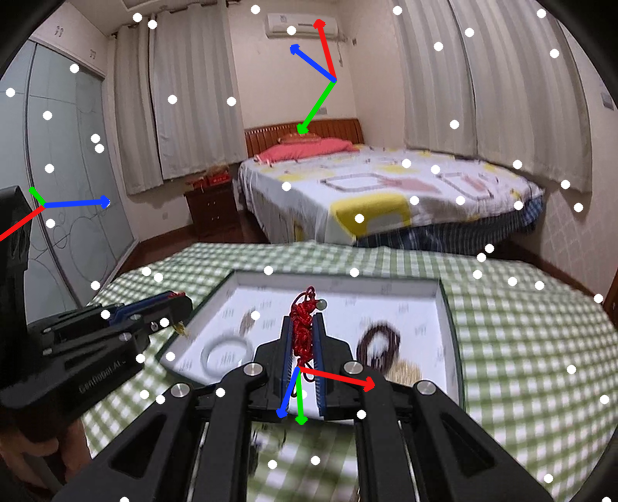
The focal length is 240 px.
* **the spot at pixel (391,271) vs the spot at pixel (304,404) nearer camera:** the spot at pixel (304,404)
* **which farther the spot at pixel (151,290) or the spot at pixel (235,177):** the spot at pixel (235,177)
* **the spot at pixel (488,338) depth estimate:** 22.0 centimeters
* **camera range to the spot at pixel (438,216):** 59.9 centimeters
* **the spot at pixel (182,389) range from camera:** 6.2 centimeters
